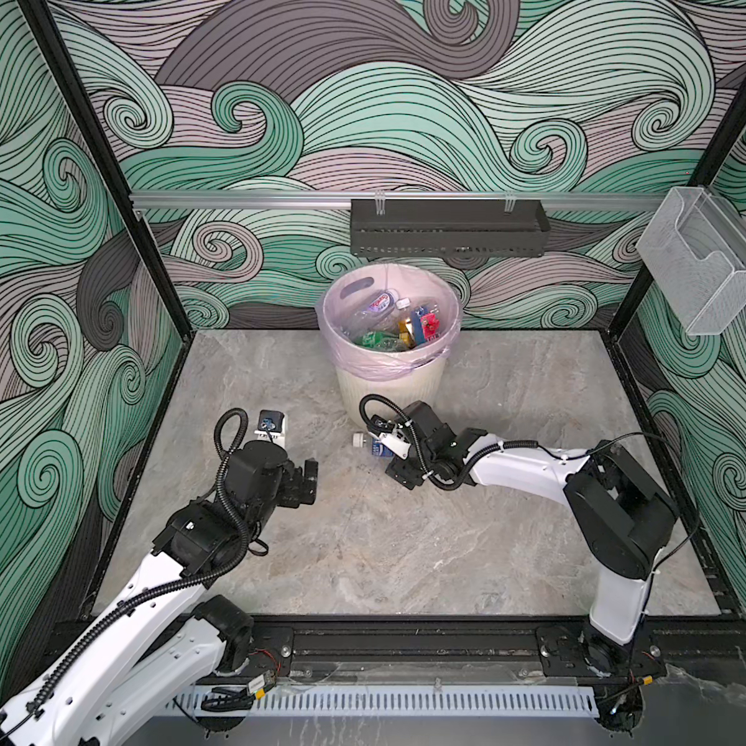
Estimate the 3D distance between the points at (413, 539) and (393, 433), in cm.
22.6
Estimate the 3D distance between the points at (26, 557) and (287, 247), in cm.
77.6
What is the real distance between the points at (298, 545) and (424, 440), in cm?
35.3
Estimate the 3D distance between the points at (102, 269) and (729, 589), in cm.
137.6
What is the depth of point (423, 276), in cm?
93.9
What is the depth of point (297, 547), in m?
0.869
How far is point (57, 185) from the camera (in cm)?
78.4
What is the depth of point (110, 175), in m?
0.911
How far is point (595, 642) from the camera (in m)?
0.660
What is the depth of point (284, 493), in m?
0.677
